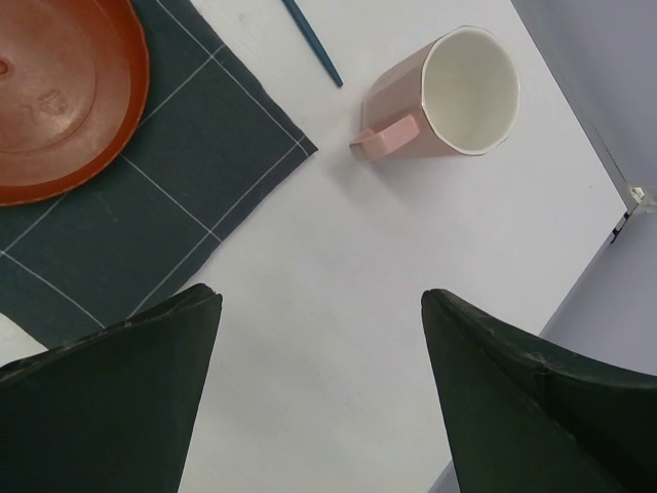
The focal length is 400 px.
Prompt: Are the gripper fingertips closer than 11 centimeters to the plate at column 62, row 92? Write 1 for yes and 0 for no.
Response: 0

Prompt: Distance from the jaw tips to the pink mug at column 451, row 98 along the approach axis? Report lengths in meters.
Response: 0.216

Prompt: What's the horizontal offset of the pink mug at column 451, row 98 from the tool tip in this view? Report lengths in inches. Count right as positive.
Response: 4.0

